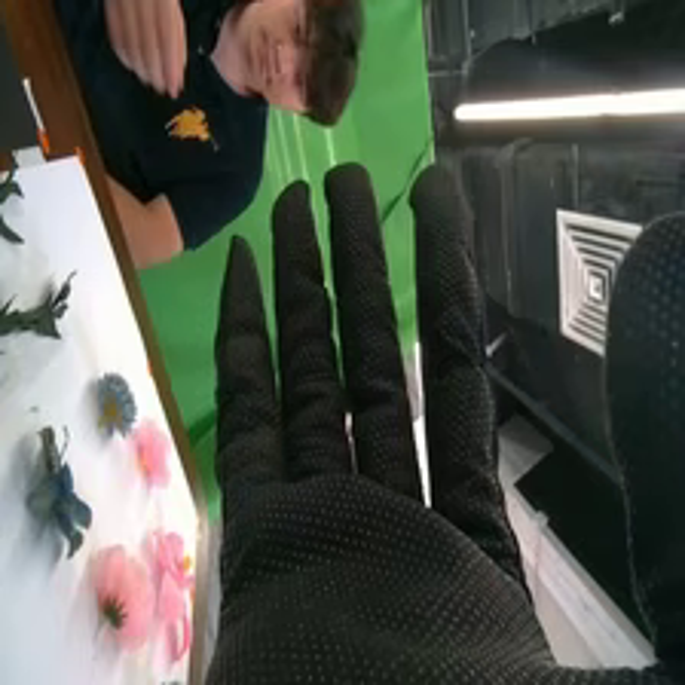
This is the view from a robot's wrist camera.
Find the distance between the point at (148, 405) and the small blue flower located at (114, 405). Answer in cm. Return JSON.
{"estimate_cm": 10.8}
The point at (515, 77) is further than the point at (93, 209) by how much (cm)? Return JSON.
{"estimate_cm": 118.2}
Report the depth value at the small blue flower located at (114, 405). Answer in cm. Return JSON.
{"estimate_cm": 28.7}
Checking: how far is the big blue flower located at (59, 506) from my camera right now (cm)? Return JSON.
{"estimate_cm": 21.7}
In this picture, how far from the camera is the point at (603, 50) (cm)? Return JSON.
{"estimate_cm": 129.3}
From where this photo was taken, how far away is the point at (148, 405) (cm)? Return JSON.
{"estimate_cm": 38.9}
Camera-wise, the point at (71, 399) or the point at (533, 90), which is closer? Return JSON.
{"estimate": "point at (71, 399)"}
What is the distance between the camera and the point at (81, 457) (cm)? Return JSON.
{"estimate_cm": 25.6}
